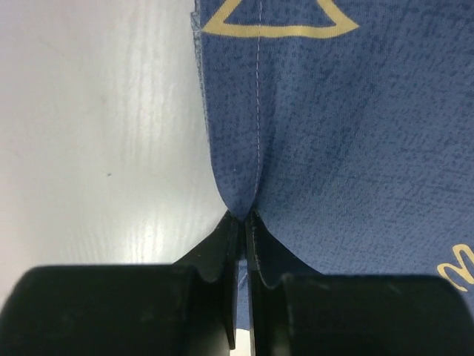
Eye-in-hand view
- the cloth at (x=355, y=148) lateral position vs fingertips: right: 4.5 centimetres
